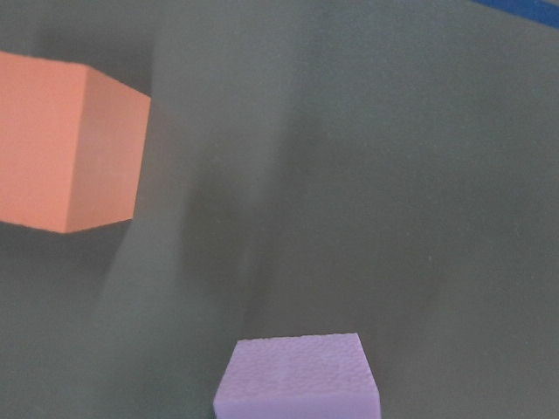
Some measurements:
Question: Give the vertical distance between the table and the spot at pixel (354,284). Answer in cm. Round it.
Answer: It's 0 centimeters up.

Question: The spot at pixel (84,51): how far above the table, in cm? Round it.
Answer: Its height is 0 centimeters.

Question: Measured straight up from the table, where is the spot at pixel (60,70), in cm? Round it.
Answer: It's 6 centimeters up.

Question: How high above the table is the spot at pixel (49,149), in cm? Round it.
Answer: Its height is 6 centimeters.

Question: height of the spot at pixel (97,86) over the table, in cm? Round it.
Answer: Its height is 5 centimeters.

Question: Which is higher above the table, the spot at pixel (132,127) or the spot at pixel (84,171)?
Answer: The spot at pixel (84,171) is higher.

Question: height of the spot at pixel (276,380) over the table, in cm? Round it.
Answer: It's 6 centimeters up.

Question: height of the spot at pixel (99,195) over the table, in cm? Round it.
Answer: It's 4 centimeters up.

